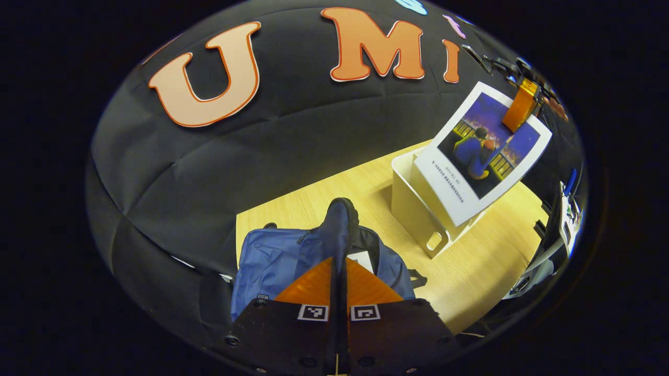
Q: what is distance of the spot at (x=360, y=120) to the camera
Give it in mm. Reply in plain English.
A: 503 millimetres.
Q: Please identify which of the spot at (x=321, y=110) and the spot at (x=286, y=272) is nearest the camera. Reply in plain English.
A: The spot at (x=286, y=272), it seems.
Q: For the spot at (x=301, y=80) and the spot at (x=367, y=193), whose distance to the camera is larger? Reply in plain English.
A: That would be the spot at (x=367, y=193).
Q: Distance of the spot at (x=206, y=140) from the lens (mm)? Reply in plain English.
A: The depth is 356 millimetres.
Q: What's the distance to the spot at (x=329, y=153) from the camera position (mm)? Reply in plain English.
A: I'd say 574 millimetres.
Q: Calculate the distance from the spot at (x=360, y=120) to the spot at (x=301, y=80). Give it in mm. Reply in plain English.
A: Just about 251 millimetres.
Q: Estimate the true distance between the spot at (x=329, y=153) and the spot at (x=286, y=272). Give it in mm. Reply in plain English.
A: approx 448 millimetres
